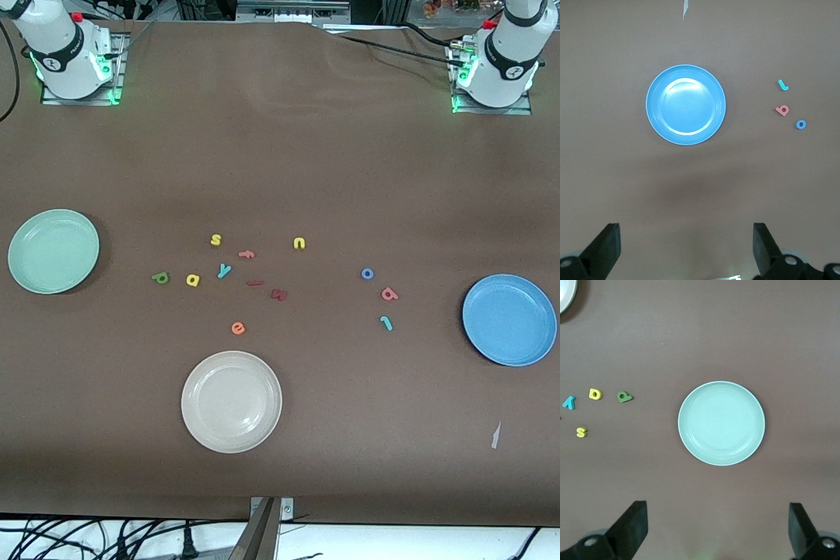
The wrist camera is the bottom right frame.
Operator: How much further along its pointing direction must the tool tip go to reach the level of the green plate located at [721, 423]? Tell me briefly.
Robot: 41.2 cm ahead.
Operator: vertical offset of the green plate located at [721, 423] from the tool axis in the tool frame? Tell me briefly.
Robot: Approximately 0.3 cm up.
